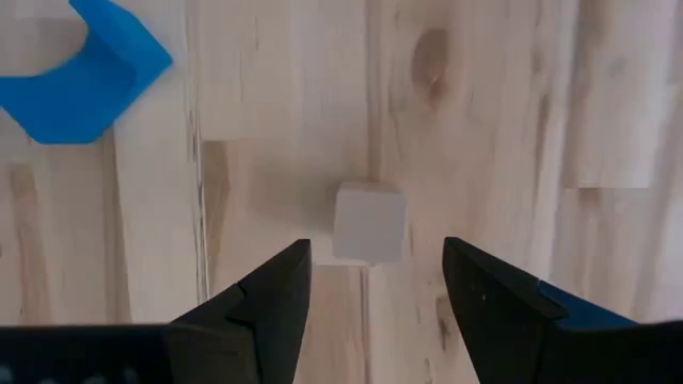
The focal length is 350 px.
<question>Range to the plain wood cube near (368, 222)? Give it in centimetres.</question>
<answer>14.7 cm</answer>
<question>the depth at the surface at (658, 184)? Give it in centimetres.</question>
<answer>17.0 cm</answer>
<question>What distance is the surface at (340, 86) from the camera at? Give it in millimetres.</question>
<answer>166 mm</answer>
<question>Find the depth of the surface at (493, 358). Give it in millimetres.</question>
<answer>77 mm</answer>
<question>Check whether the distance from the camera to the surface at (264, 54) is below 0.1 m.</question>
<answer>No</answer>
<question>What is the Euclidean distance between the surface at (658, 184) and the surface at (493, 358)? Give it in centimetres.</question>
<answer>15.9 cm</answer>
